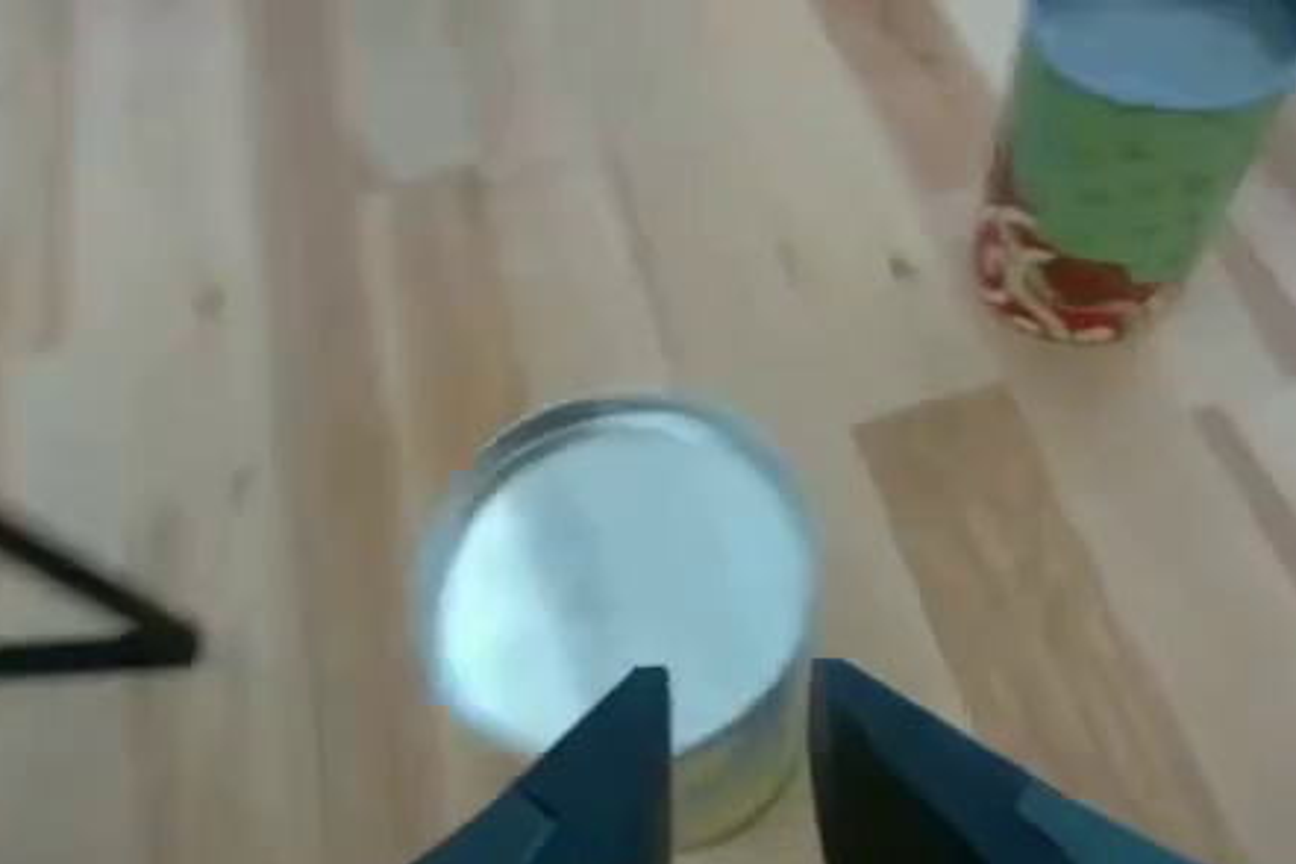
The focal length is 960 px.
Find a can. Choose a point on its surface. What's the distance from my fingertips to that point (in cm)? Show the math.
Where the fingertips would meet: at (735, 706), depth ≈ 11.0 cm
Can: at (1156, 77), depth ≈ 21.0 cm
Ahead = object depth - fingertip depth = 21.0 - 11.0 = 10.0 cm
Right of the fingertips ≈ 10.3 cm
Down from the fingertips ≈ -12.2 cm
Straight-line distance = sqrt(ahead^2 + right^2 + down^2) = sqrt(10.0^2 + 10.3^2 + (-12.2)^2) = 18.8 cm
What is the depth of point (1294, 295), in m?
0.27
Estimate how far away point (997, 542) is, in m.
0.25
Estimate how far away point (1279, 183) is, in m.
0.29
